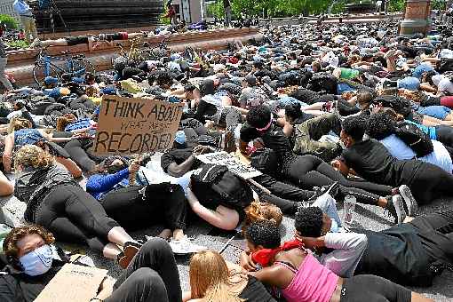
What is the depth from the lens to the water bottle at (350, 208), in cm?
443.0
